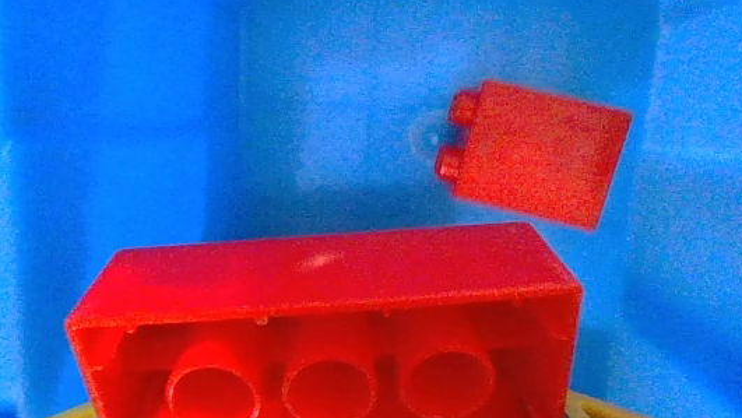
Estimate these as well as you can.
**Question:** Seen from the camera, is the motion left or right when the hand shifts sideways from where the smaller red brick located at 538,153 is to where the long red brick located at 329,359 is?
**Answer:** left

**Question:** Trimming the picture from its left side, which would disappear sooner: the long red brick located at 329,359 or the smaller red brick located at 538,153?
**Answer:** the long red brick

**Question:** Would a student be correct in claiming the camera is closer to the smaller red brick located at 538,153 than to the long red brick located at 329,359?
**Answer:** no

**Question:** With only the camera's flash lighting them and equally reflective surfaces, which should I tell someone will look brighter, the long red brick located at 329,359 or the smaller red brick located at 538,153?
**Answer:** the long red brick

